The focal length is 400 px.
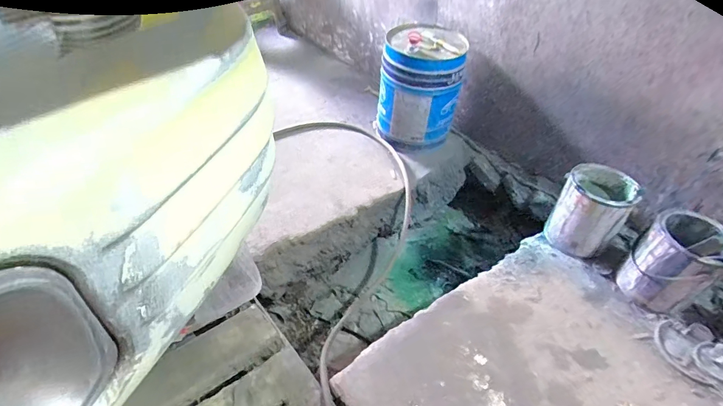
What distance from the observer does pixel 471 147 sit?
1.465m

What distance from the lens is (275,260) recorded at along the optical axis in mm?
1101

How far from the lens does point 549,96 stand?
120.5cm

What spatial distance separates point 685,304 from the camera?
0.938 metres

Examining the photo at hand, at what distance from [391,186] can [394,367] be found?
62.6 centimetres

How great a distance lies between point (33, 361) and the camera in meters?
0.189

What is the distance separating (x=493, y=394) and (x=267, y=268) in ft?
2.054

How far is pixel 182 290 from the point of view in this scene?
0.744 feet

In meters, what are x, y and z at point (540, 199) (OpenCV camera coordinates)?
(0.585, -0.013, 1.316)

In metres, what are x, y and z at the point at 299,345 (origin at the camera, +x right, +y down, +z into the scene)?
(-0.174, 0.397, 1.123)

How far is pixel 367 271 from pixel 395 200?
0.253 metres

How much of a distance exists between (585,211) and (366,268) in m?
0.660

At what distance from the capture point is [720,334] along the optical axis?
91.1cm

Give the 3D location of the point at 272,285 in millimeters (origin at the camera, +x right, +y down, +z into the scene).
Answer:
(-246, 229, 1113)

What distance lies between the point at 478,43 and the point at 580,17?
13.23 inches

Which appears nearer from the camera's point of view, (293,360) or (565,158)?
(293,360)

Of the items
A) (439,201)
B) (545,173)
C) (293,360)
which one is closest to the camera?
(293,360)

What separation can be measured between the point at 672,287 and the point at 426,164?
73.9cm

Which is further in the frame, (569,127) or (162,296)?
(569,127)

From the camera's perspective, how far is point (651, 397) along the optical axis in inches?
32.00

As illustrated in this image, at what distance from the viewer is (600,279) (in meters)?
1.061

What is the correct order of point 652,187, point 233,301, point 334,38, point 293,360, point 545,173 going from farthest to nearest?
1. point 334,38
2. point 545,173
3. point 652,187
4. point 293,360
5. point 233,301

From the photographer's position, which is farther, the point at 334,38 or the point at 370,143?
the point at 334,38
